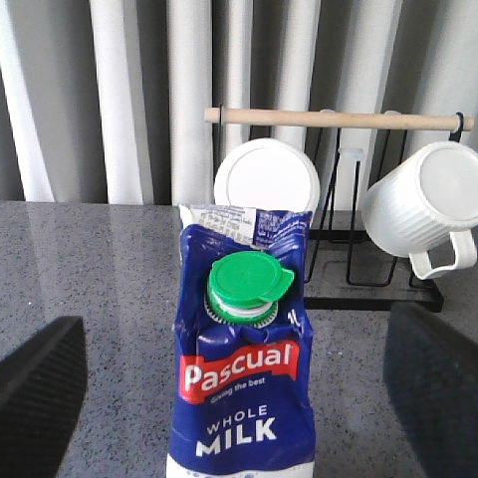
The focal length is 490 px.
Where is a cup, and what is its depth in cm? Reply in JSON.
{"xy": [439, 194], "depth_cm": 39.0}
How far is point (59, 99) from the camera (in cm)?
57.8
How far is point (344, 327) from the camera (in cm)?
45.3
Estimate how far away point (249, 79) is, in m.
0.522
